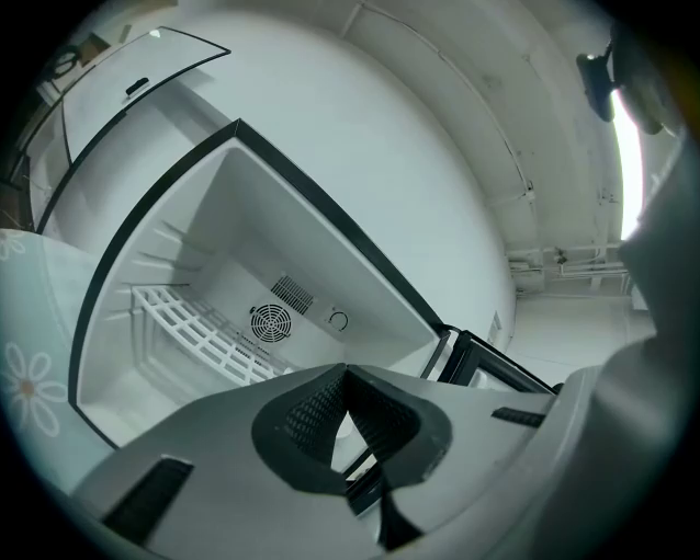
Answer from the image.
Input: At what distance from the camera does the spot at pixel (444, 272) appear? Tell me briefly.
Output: Close to 998 millimetres.
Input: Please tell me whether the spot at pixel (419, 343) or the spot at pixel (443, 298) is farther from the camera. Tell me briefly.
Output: I think the spot at pixel (443, 298).
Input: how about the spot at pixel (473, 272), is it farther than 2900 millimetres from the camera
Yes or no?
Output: No
